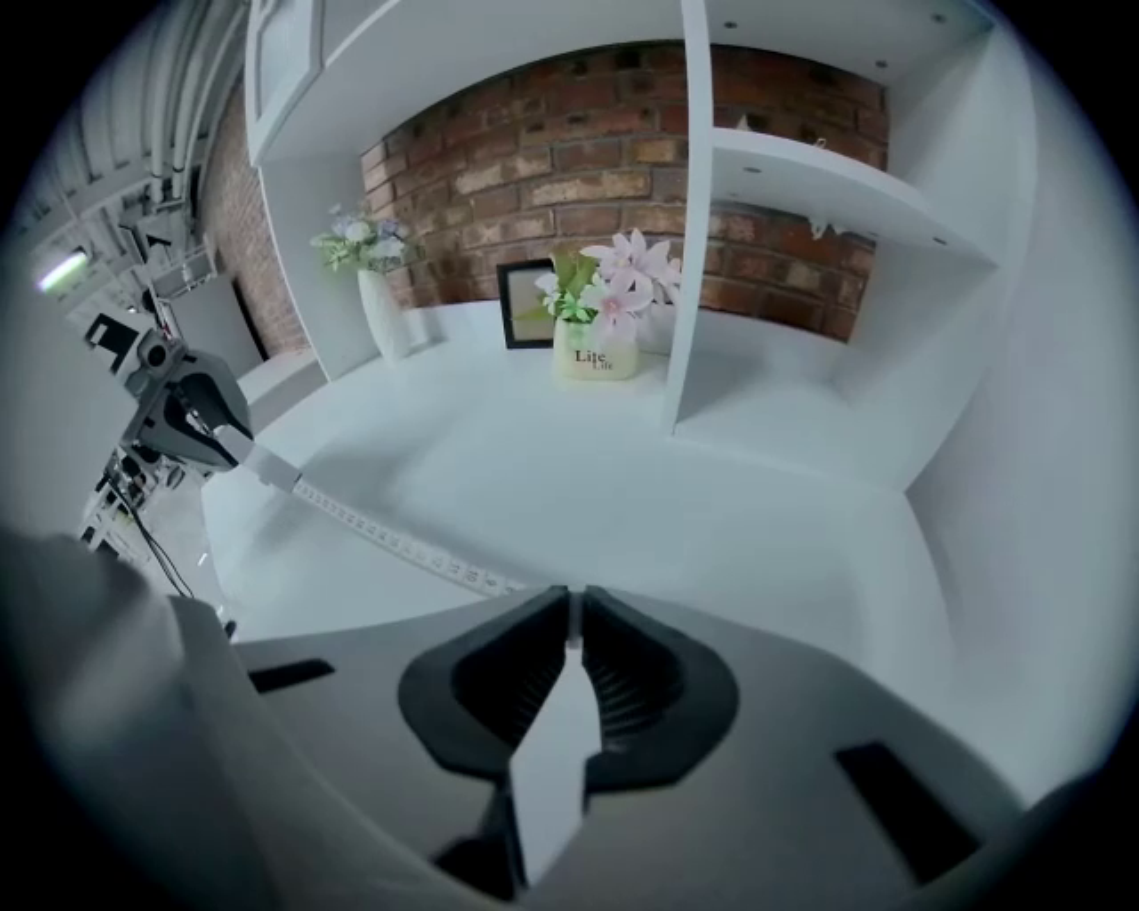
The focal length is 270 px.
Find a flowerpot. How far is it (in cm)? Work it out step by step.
Pixel: (579, 358)
Edges: (554, 348), (636, 357)
Apparent size = sqrt((636 - 554)^2 + (357 - 348)^2) = 82 px
Physical size ≈ 10.9 cm
Distance from the camera = focal length * physical size / apparent size = 270 * 10.9 / 82 = 35.9 cm
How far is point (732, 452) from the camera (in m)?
0.237
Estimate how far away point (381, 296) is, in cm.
41.5
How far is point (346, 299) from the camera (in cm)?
43.4
